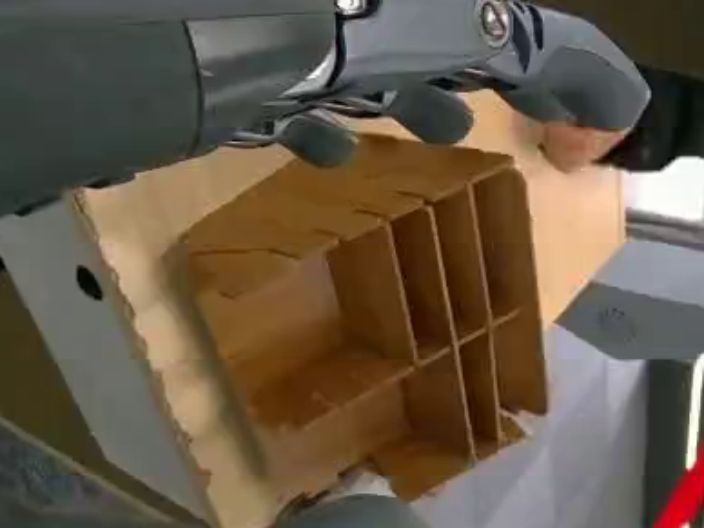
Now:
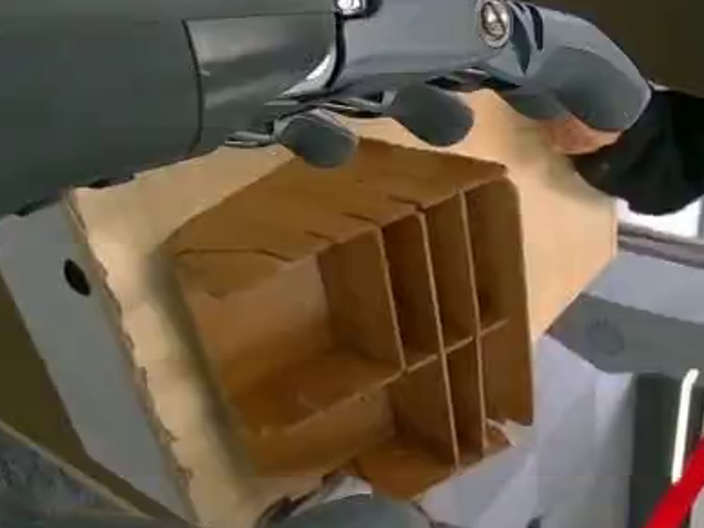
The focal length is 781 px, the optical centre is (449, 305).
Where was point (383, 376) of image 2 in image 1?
[396, 371]
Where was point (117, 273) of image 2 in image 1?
[128, 275]
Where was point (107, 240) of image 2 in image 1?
[118, 243]
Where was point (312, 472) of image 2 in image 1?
[329, 469]
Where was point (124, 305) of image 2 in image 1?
[136, 307]
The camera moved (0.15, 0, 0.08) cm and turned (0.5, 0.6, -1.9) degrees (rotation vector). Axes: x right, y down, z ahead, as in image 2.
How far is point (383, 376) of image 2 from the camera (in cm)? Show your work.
In image 1: (396, 371)
Lens distortion: small
Without the rotation = (396, 371) rotated by (-0.5, -0.6, 1.9) degrees = (385, 376)
Parallax in x = 385 - 383 = 2 px, too small to triangulate
Depth by eye: about 44.1 cm
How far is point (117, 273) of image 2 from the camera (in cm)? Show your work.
In image 1: (128, 275)
Lens distortion: small
Without the rotation = (128, 275) rotated by (-0.5, -0.6, 1.9) degrees = (120, 271)
Parallax in x = 120 - 117 = 3 px, too small to triangulate
Depth by eye: about 37.9 cm
